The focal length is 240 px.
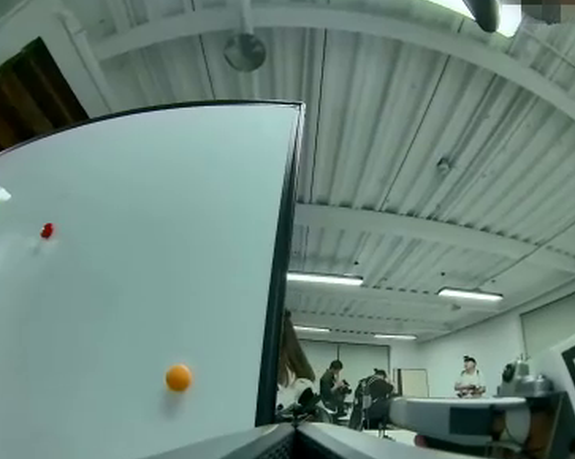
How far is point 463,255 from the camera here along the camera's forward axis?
2689mm

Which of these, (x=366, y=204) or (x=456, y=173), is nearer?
(x=456, y=173)

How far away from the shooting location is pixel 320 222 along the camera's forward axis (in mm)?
2350

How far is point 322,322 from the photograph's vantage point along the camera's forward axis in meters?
3.863

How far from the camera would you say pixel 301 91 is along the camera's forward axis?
154.8cm

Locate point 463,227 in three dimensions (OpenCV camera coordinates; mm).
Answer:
(1888, -120, 2309)

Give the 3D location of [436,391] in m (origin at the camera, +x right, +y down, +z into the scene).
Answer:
(2.977, 2.962, 3.460)

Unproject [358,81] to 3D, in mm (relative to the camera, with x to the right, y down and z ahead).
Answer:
(435, -949, 1451)

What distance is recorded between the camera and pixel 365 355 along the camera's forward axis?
3857mm

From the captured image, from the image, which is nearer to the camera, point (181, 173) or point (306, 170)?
point (181, 173)

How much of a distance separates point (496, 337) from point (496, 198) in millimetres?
3094

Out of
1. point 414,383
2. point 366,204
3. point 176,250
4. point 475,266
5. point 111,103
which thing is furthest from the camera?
point 414,383

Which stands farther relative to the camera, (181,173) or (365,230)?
(365,230)

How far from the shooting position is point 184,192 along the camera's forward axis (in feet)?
1.174

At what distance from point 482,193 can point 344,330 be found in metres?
2.973

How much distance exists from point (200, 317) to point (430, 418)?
246mm

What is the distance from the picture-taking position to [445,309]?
3628mm

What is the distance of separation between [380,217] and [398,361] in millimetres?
3579

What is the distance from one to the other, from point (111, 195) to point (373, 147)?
72.39 inches

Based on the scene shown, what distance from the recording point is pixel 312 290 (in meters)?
3.635

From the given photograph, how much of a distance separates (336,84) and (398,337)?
4.767 meters

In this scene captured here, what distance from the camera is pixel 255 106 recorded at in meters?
0.495

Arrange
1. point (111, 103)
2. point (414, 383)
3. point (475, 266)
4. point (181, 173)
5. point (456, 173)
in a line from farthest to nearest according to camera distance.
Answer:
1. point (414, 383)
2. point (475, 266)
3. point (456, 173)
4. point (111, 103)
5. point (181, 173)
